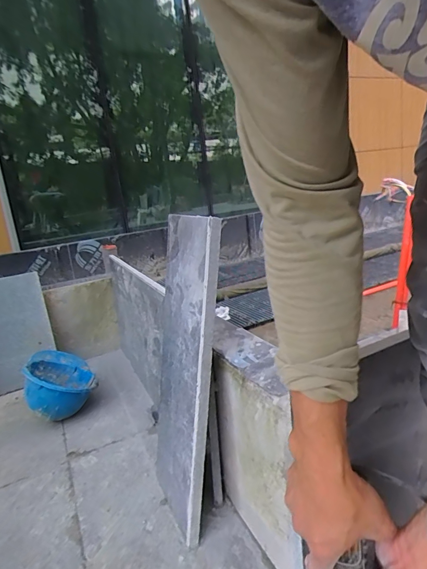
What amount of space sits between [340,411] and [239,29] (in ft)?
1.02

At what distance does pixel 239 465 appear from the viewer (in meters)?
0.67

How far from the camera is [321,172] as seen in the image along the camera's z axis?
27.4 centimetres

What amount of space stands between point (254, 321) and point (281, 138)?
204.4cm

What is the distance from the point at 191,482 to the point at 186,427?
9.3cm

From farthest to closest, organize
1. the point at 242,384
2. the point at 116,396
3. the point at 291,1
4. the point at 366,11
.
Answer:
the point at 116,396 → the point at 242,384 → the point at 291,1 → the point at 366,11

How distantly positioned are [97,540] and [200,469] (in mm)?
275

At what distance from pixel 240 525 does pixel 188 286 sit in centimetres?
47.2

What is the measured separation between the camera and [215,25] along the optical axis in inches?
9.21

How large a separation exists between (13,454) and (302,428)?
95.6cm

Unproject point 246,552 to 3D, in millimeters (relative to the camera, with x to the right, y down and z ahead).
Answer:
(57, 473, 649)

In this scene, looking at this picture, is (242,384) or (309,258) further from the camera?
(242,384)

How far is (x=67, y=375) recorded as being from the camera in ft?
4.04

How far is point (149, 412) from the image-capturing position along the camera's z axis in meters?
1.07

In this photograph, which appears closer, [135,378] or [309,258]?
[309,258]

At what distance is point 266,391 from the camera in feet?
1.70

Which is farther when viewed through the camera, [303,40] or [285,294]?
[285,294]

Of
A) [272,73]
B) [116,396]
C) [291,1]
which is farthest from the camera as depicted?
[116,396]

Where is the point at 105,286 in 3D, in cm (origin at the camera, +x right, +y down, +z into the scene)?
(-45.6, 0.9, 150.9)

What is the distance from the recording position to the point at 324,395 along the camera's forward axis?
1.046ft

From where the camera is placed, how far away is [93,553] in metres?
0.68

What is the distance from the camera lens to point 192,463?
63.2cm

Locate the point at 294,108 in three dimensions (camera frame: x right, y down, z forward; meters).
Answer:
(0.056, -0.121, 0.246)
